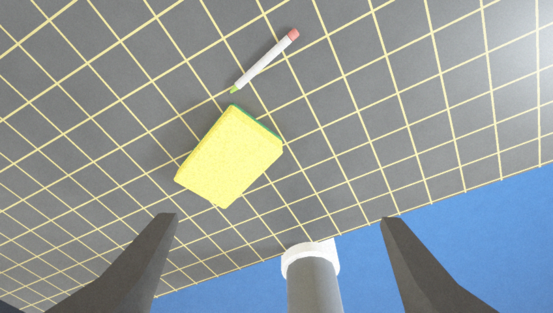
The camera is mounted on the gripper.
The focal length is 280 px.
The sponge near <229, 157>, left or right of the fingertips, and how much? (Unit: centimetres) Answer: The left-right offset of the sponge near <229, 157> with respect to the end effector is 5 centimeters to the left.
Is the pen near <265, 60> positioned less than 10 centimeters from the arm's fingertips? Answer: nope
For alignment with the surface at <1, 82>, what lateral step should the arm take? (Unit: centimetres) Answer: With respect to the gripper tips, the lateral displacement of the surface at <1, 82> is 29 centimeters to the left.
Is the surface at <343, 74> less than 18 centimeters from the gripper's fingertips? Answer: nope
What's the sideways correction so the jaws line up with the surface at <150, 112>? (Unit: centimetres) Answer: I need to move sideways to line up with the surface at <150, 112>, and the move is 14 centimeters to the left.
